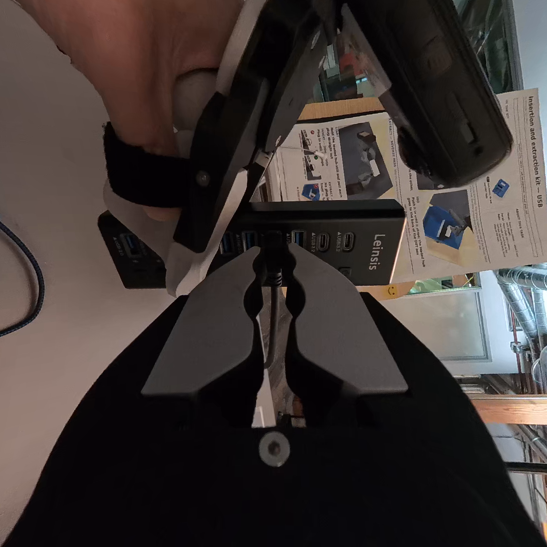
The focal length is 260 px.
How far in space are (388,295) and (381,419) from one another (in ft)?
1.39

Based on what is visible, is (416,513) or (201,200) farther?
(201,200)

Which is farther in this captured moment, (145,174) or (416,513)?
(145,174)

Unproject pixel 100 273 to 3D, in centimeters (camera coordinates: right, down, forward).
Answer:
(-17.5, -0.1, 27.0)

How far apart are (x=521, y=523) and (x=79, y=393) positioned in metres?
0.30

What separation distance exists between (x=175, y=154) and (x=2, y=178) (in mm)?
194

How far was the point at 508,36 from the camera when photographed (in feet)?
6.96

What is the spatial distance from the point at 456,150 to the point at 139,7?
113 mm

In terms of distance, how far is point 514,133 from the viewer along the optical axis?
1.368 ft

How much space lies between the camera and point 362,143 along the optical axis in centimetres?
42.7

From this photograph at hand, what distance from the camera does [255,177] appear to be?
0.15 metres

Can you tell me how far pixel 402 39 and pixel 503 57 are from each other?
13.590 ft

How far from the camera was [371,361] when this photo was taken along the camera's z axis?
0.235ft

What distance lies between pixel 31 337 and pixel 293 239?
22.2 cm

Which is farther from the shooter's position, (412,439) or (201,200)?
(201,200)

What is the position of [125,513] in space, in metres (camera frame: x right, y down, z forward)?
(-0.024, 0.038, 0.044)

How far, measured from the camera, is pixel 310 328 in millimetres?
81

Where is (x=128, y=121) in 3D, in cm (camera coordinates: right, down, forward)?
(-5.1, -5.4, 9.2)

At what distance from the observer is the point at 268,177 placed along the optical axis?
0.41 m

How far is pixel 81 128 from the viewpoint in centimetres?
26.7

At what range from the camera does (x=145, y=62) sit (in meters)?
0.09
